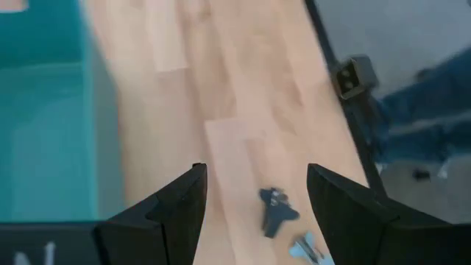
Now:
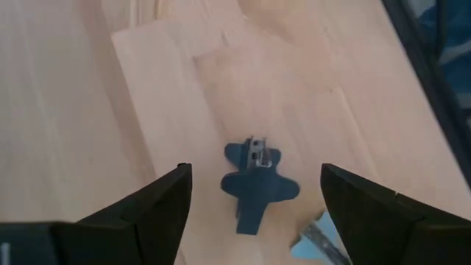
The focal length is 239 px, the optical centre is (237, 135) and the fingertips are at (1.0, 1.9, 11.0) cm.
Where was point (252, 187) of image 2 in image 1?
[273, 212]
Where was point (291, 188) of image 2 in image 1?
[296, 215]
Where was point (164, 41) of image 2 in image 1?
[232, 129]
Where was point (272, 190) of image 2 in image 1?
[284, 215]
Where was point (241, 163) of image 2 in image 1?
[268, 200]
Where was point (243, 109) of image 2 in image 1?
[270, 171]
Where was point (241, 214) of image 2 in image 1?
[268, 226]
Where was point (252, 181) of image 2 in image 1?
[274, 209]
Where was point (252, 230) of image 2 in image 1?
[271, 236]
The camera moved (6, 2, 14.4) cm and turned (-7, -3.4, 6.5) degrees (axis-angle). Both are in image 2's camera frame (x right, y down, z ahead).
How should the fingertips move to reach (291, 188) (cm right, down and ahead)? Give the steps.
Match in image 1: (296, 215)
Lens distortion: small
With the camera's turn undone = (296, 215) rotated by (7, 3.4, -6.5) degrees = (316, 177)
Disparity in x = 316 - 291 = 25 px
Pixels from centre = 316 - 237 = 79 px
Depth = (focal length × move right - pixels from centre × move ahead) / disparity = (239 × 6 - 79 × 14.4) / 25 = (1434 - 1137.6) / 25 = 296.4 / 25 = 11.9 cm
Right of the camera = (x - centre x) × depth / focal length = (291 - 237) × 11.9 / 239 = 2.7 cm
Down from the camera = (y - centre y) × depth / focal length = (188 - 135) × 11.9 / 239 = 2.6 cm
From the fingertips = (right, down, depth) - fingertips = (2.7, 2.6, 11.9) - (1.0, 1.9, 11.0) = (1.7, 0.7, 0.9) cm
Between the fingers? yes
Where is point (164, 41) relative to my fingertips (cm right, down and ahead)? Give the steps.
Match in image 1: (232, 129)
Lens distortion: small
With the camera's turn undone = (232, 129) rotated by (7, 3.4, -6.5) degrees = (244, 99)
Disparity in x = 244 - 164 = 80 px
Pixels from centre = 244 - 237 = 7 px
Depth = (focal length × move right - pixels from centre × move ahead) / disparity = (239 × 6 - 7 × 14.4) / 80 = (1434 - 100.8) / 80 = 1333.2 / 80 = 16.7 cm
Right of the camera = (x - centre x) × depth / focal length = (164 - 237) × 16.7 / 239 = -5.1 cm
Down from the camera = (y - centre y) × depth / focal length = (41 - 135) × 16.7 / 239 = -6.6 cm
From the fingertips = (right, down, depth) - fingertips = (-5.1, -6.6, 16.7) - (1.0, 1.9, 11.0) = (-6.1, -8.5, 5.7) cm
Between the fingers? no
